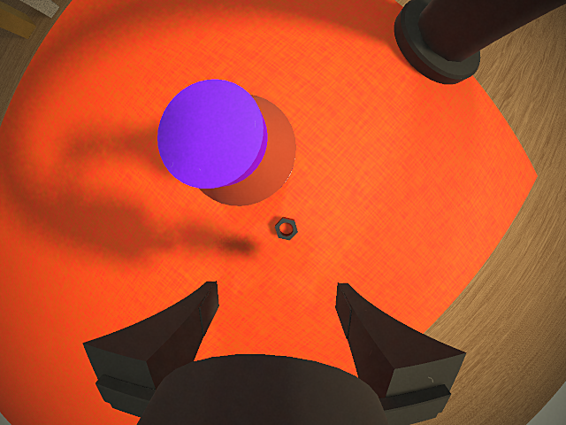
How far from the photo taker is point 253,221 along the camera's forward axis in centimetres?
20.8

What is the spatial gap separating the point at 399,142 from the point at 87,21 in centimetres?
36.9

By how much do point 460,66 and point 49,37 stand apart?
0.477m

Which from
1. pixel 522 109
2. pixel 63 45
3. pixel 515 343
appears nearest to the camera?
pixel 63 45

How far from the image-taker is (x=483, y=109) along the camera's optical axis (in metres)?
0.187

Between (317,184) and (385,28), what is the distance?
161mm

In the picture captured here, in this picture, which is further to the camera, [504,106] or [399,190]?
[504,106]

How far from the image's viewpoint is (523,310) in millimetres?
1195

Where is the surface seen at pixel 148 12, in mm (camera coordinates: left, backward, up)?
(138, -182, 204)

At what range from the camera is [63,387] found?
0.259m

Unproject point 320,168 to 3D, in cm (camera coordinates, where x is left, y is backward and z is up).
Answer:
(-3.0, -20.1, 3.5)

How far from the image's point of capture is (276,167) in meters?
0.093

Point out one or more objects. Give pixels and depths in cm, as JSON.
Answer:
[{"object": "bottle", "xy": [226, 142], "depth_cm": 6.4}, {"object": "nut", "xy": [283, 235], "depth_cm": 20.2}]

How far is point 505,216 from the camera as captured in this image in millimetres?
201

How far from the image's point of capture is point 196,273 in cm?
21.6

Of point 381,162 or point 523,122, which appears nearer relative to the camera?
point 381,162

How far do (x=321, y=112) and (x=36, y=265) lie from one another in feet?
1.270

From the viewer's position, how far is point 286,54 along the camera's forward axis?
0.188 metres
